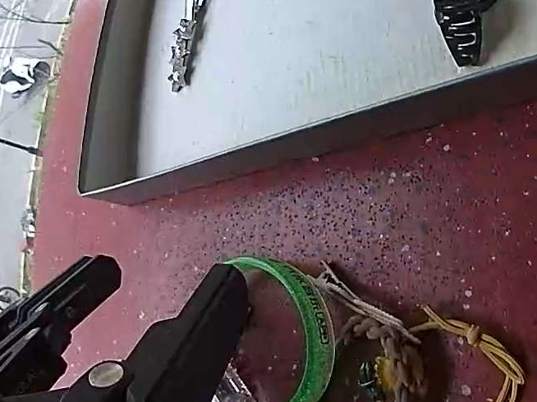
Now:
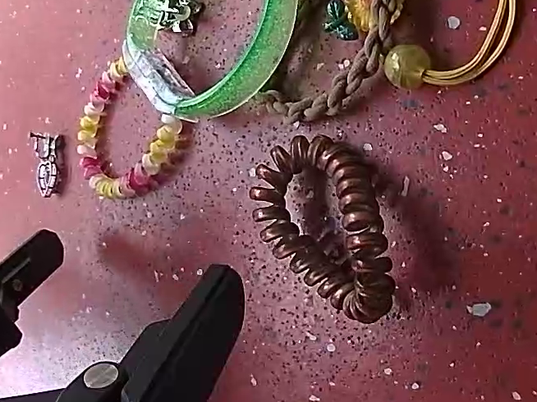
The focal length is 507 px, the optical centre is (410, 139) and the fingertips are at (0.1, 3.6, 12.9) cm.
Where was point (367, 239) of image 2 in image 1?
out of view
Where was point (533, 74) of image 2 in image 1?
out of view
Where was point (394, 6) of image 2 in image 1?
[415, 383]
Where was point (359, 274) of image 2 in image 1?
out of view
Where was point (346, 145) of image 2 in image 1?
out of view
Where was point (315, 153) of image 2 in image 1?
out of view
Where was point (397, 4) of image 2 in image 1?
[417, 379]
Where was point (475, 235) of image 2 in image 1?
out of view
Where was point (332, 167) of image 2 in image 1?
out of view
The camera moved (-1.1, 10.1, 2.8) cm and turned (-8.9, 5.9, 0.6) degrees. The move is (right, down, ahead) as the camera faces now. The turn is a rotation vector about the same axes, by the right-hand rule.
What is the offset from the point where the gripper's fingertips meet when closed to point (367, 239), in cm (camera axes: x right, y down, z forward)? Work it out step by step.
Match in image 1: out of view, so can't triangulate
Depth ≈ 13.0 cm
Right of the camera = (x - centre x) × depth / focal length = (367 - 410) × 13.0 / 507 = -1.1 cm
Down from the camera = (y - centre y) × depth / focal length = (239 - 139) × 13.0 / 507 = 2.6 cm
Offset = (right, down, depth) - fingertips = (-1.1, 2.6, 13.0) - (0.1, 3.6, 12.9) = (-1.2, -1.0, 0.1) cm
If I closed now, would that point be between the fingertips? yes
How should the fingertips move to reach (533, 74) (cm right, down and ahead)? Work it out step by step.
Match in image 1: out of view, so can't triangulate
Depth ≈ 14.4 cm
Right of the camera = (x - centre x) × depth / focal length = (533 - 410) × 14.4 / 507 = 3.5 cm
Down from the camera = (y - centre y) × depth / focal length = (74 - 139) × 14.4 / 507 = -1.8 cm
Offset = (right, down, depth) - fingertips = (3.5, -1.8, 14.4) - (0.1, 3.6, 12.9) = (3.4, -5.4, 1.5) cm
If I closed now, would that point be between the fingertips? no
